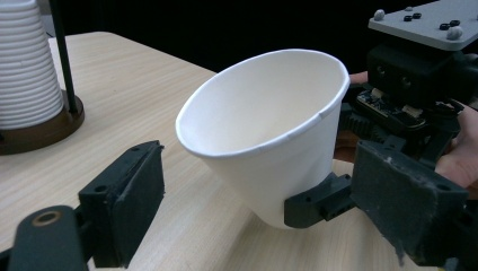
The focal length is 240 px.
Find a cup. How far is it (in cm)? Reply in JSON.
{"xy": [257, 119], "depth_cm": 16.0}
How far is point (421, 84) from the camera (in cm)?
14.1
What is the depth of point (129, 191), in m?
0.07
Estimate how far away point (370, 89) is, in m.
0.19
